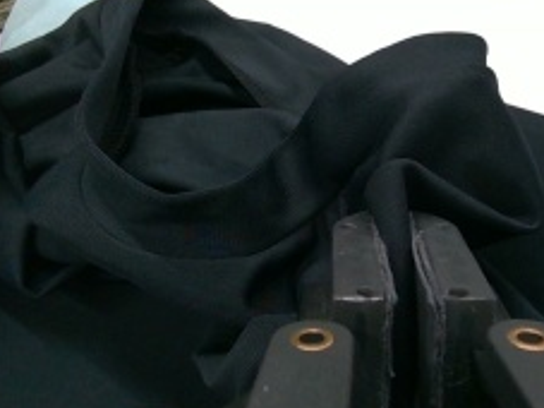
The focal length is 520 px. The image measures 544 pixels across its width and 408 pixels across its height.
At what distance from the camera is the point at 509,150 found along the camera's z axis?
0.111m

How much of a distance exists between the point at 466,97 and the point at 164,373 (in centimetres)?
12.1

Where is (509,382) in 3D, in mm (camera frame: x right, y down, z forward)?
(28, 21, 58)

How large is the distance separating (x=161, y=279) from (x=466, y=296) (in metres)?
0.089

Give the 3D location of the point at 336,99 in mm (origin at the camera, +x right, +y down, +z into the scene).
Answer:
(15, -24, 121)

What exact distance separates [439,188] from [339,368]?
2.18 inches

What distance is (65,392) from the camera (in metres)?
0.167

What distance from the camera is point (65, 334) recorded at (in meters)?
0.183

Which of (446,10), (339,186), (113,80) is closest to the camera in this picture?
(339,186)

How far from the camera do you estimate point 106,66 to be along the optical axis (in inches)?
6.80

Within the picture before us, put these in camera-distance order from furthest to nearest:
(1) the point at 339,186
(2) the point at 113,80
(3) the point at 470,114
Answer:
(2) the point at 113,80 → (1) the point at 339,186 → (3) the point at 470,114

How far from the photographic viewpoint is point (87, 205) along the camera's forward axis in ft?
0.490

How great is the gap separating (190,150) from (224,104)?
27 mm

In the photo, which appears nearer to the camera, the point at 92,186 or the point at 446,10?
the point at 92,186

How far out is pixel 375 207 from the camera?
0.102 metres

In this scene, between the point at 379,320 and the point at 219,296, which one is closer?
the point at 379,320

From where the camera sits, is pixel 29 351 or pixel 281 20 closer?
pixel 29 351

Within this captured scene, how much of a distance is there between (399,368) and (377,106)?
5.7 cm

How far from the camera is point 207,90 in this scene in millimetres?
186

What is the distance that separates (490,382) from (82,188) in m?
0.122

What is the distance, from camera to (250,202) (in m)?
0.135

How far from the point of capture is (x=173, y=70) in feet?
0.626

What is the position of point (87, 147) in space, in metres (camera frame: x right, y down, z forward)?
(-0.049, -0.015, 0.149)
